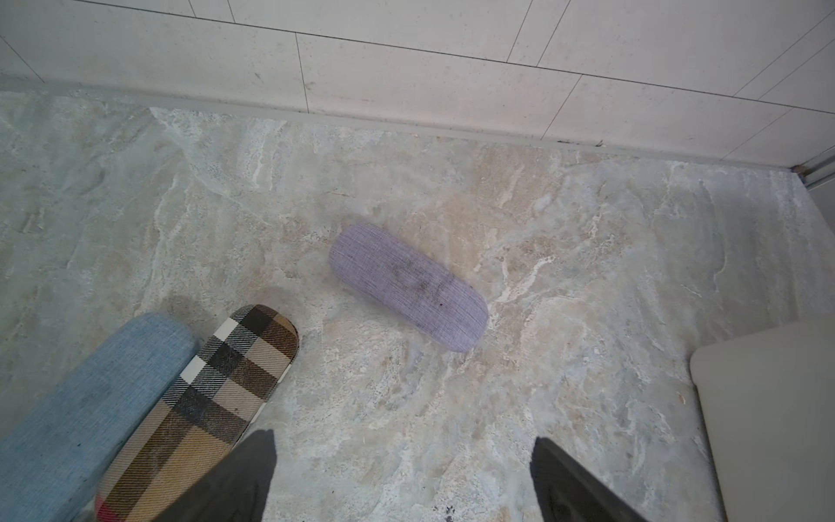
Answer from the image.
what's the forward distance to the tan plaid case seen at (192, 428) from the fingertips along the gripper's pointing direction
Report lengths in centimetres. Return JSON.
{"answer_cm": 7.0}
To center the gripper on the tan plaid case, go left or right? Return JSON.
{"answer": "left"}
